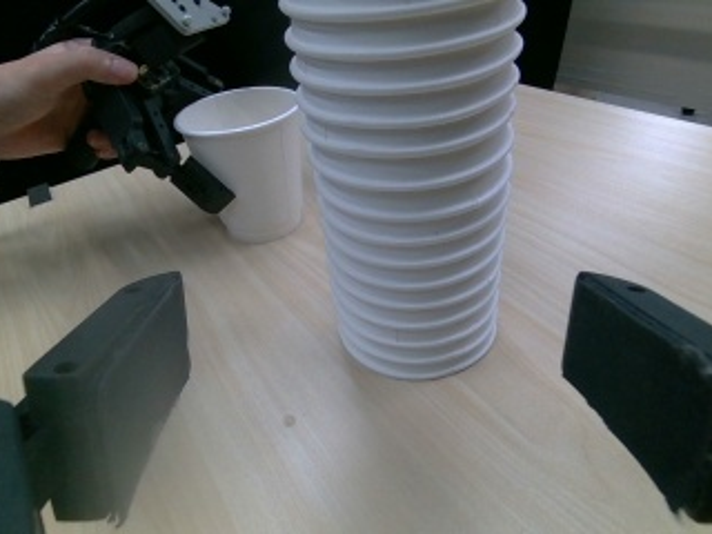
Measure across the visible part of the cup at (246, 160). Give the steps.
Actual size ≈ 11.8 cm
Edge pixels: (231, 89), (265, 241)
Apparent size = √((265 − 231)² + (241 − 89)²) = 156 px
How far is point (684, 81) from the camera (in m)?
1.41
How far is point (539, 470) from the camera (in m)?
0.20
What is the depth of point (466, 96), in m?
0.16
